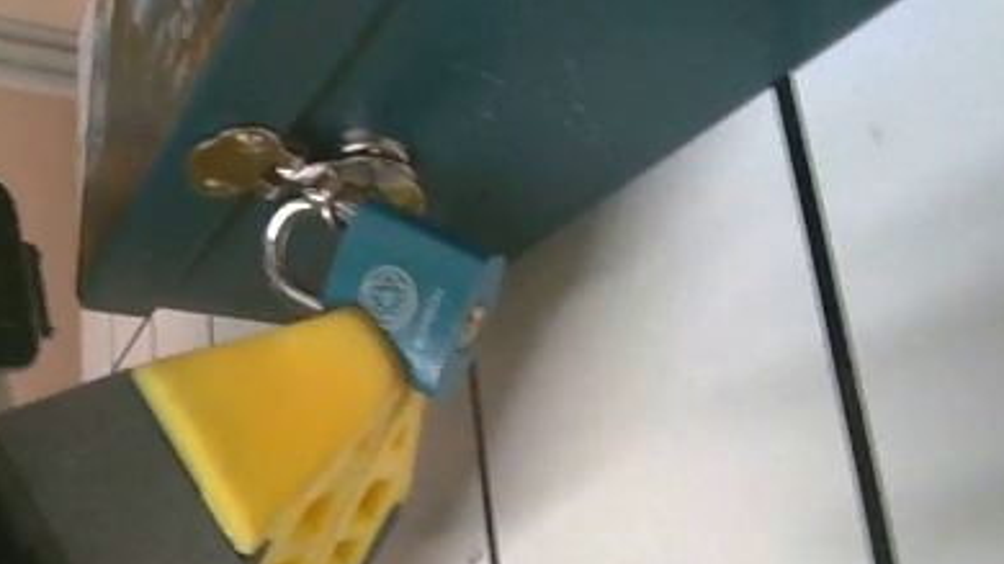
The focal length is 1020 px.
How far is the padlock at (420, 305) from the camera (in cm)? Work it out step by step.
Actual span: about 2.7 cm
Opposite edges: (332, 262), (477, 333)
Span in pixels = sqrt((477 - 332)^2 + (333 - 262)^2) = 161 px
Depth = focal length * actual span / span in pixels = 1020 * 2.7 / 161 = 17.1 cm
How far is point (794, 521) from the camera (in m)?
0.151
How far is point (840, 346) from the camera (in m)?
0.145
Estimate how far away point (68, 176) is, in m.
0.814
